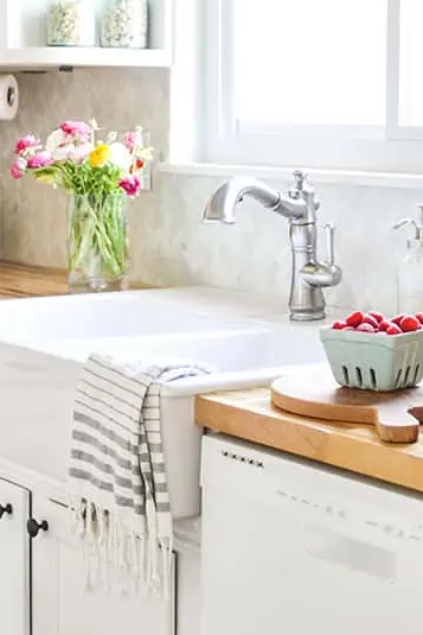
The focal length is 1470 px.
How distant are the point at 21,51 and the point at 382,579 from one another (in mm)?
1890

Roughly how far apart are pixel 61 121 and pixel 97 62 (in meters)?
0.49

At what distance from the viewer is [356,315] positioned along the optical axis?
208cm

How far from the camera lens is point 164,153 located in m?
3.36

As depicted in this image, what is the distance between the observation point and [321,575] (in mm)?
1854

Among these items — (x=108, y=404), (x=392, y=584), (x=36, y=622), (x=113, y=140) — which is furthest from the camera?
(x=113, y=140)

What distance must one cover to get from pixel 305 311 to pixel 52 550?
0.64m

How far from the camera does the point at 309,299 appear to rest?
9.03ft

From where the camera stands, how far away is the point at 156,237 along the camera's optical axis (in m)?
3.41

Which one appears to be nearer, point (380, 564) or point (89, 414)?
point (380, 564)

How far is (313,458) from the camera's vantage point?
189 cm

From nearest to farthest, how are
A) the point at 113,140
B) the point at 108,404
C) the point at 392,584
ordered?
1. the point at 392,584
2. the point at 108,404
3. the point at 113,140

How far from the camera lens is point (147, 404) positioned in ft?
6.83

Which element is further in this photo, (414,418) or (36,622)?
(36,622)

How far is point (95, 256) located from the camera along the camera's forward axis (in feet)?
10.5

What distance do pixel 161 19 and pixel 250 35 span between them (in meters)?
0.21

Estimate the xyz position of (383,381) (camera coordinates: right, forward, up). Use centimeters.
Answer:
(24, 202, -9)

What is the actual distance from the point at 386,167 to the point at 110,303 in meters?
0.65

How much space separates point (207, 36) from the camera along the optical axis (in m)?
3.33

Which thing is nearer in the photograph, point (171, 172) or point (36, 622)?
point (36, 622)

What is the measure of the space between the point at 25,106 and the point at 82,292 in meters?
0.87

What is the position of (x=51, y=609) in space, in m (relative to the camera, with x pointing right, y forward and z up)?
(-0.27, 2.56, -0.50)

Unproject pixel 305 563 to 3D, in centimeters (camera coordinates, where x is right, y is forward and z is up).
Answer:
(12, 188, -31)
